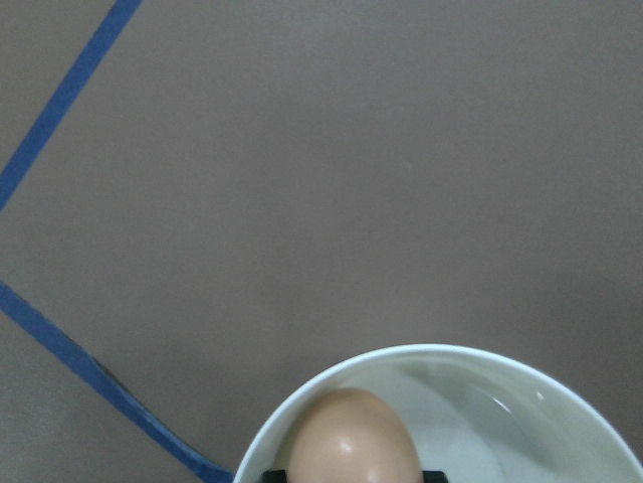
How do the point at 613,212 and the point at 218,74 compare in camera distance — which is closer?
the point at 613,212

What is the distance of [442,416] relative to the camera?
168mm

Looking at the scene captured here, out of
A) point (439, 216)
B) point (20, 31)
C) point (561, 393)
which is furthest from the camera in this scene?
point (20, 31)

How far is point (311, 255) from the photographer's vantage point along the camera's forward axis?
0.594 feet

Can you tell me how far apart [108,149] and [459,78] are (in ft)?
0.474

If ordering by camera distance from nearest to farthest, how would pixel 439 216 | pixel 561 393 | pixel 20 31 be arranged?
pixel 561 393 → pixel 439 216 → pixel 20 31

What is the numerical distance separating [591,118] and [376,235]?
9.0cm

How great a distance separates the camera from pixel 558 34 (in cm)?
17.5

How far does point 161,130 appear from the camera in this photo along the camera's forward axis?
0.630 ft

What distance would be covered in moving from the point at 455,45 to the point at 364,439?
146mm

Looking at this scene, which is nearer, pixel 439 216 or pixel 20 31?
pixel 439 216

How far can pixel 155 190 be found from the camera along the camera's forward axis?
0.191 meters

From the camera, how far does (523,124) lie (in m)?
0.174

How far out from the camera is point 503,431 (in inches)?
6.48

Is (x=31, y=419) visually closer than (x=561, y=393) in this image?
No

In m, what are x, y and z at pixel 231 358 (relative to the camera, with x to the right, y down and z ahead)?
(-0.035, 0.045, 0.182)

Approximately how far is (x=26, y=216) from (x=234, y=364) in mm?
109

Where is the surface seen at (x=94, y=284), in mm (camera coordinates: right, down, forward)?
(-93, 16, 191)

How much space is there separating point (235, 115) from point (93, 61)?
0.067m

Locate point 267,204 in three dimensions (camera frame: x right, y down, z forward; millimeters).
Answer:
(-21, -16, 185)

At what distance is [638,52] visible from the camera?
0.171 metres

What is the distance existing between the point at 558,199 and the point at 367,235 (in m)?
0.071

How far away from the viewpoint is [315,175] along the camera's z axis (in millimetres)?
183
